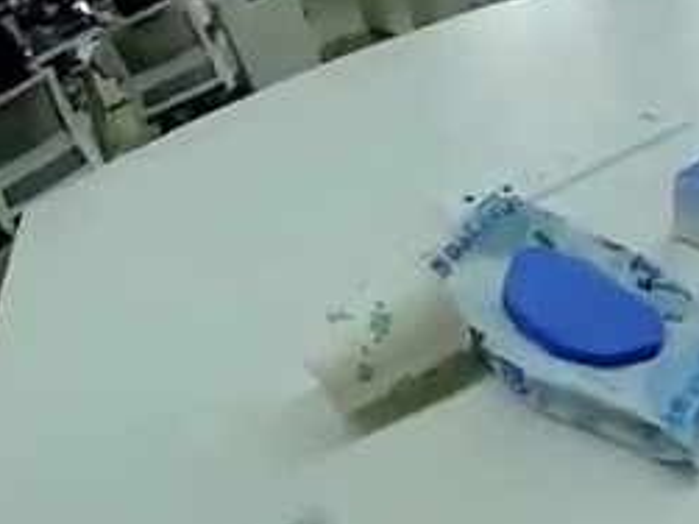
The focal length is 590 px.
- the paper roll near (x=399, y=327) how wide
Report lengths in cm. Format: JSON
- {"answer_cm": 5.5}
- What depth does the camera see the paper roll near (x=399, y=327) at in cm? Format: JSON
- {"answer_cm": 31.4}
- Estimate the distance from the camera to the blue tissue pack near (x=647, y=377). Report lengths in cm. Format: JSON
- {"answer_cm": 27.7}
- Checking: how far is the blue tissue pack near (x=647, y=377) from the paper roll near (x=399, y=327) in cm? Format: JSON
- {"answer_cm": 14.1}
